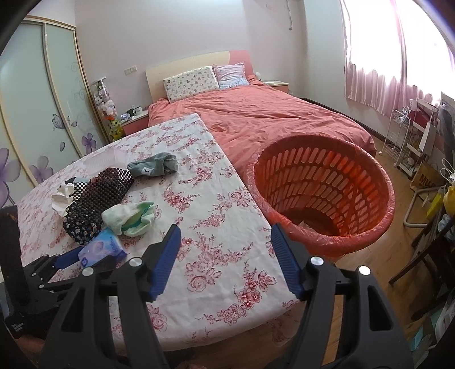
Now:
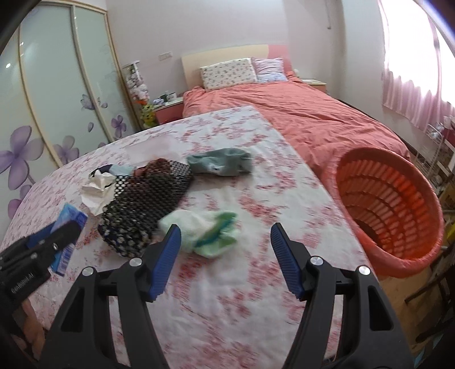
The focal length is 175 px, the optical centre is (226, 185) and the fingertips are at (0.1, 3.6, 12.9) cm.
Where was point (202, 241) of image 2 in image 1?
[129, 225]
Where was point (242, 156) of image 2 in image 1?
[166, 158]
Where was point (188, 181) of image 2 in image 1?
[128, 184]
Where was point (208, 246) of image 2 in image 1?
[132, 228]
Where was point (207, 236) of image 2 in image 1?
[133, 221]
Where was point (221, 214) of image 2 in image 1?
[141, 204]
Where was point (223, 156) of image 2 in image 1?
[154, 160]
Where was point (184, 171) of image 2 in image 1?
[126, 176]
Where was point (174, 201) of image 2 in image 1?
[116, 200]
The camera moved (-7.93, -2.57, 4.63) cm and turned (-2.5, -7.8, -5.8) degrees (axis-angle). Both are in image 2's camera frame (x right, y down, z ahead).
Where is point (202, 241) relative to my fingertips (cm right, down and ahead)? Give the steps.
In image 1: (129, 225)
Lens distortion: too large to triangulate
Estimated depth ≈ 16.6 cm
Right of the camera ≈ -2.4 cm
Down from the camera ≈ 5.5 cm
From the fingertips = (right, down, depth) - fingertips = (-2.4, 5.5, 16.6) - (0.1, 3.6, 12.9) = (-2.5, 1.9, 3.7) cm
Would closing now pinch that exact spot? no
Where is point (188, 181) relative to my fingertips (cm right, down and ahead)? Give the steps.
In image 1: (128, 184)
Lens distortion: too large to triangulate
Estimated depth ≈ 25.6 cm
Right of the camera ≈ -5.7 cm
Down from the camera ≈ -0.5 cm
From the fingertips = (right, down, depth) - fingertips = (-5.7, -0.5, 25.6) - (0.1, 3.6, 12.9) = (-5.8, -4.1, 12.7) cm
Would closing now pinch that exact spot? no
